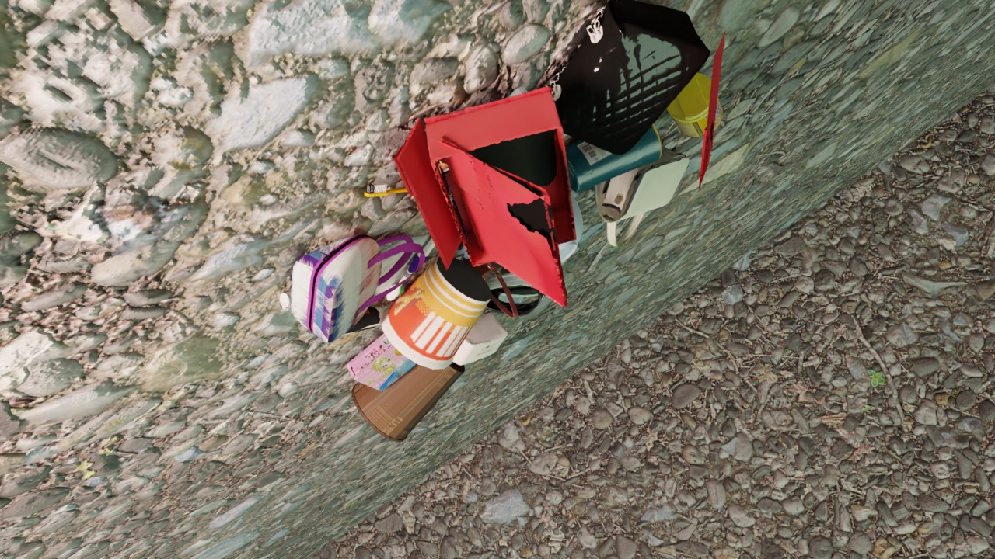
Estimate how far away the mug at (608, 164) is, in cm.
94.6
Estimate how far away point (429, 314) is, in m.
0.960
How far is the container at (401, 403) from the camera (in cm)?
126.3
